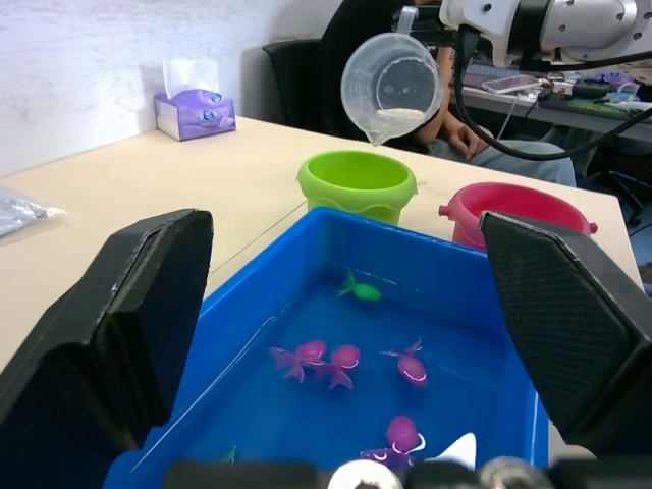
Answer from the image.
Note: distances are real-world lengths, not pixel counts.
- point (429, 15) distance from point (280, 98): 26.2 inches
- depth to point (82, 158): 24.2 inches
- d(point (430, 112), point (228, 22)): 26.6 inches
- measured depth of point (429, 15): 13.0 inches
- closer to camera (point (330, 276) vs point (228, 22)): point (330, 276)
